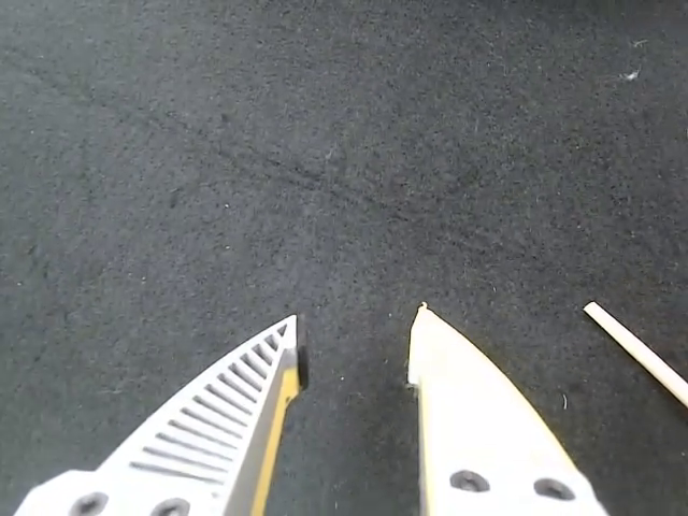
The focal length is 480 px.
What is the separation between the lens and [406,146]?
0.734 ft

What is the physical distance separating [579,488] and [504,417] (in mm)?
19

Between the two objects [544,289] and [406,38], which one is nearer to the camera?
[544,289]

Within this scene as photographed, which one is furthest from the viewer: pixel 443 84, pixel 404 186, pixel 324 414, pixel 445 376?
pixel 443 84

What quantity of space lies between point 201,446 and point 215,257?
117mm

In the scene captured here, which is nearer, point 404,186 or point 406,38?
point 404,186

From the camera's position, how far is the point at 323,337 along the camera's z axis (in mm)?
179

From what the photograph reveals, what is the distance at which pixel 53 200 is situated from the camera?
0.672 ft

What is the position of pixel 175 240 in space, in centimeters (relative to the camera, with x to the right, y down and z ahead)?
(-6.8, -0.7, 19.8)

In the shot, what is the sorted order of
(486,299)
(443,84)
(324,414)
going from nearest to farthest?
(324,414) < (486,299) < (443,84)

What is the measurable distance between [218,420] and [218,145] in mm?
157

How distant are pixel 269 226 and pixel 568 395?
5.11 inches

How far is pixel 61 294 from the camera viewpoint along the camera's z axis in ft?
0.609

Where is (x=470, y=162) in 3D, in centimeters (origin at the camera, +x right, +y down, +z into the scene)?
(5.7, -4.3, 22.0)

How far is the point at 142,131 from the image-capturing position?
0.224 meters

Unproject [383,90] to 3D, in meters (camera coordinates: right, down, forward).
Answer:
(0.020, -0.083, 0.240)

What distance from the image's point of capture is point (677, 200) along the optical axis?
214mm

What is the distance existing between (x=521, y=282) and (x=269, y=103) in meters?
0.142

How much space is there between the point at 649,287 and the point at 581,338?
1.53 inches

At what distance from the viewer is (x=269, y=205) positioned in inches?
8.14

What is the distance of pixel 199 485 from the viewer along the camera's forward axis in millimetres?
76

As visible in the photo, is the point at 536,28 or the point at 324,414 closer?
the point at 324,414

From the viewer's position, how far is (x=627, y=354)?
0.180 metres
